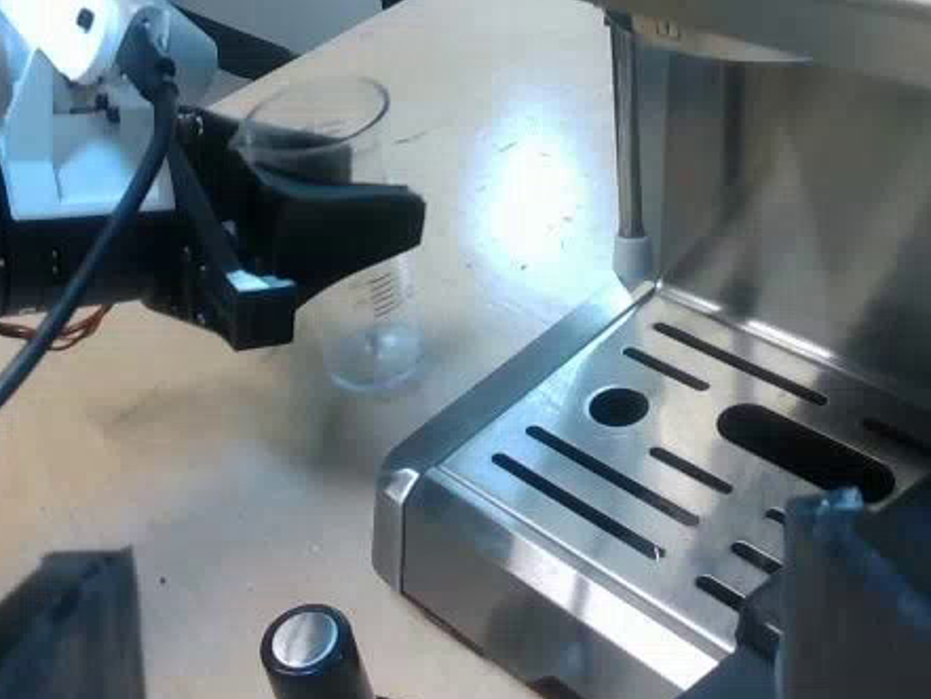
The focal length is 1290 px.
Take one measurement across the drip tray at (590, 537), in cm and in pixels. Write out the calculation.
True size ≈ 13.8 cm
Opposite edges: (465, 639), (787, 350)
Size in pixels = √((787 − 465)² + (639 − 350)²) = 433 px
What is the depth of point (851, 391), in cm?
39.9
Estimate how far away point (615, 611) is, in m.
0.351
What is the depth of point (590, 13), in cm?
76.0
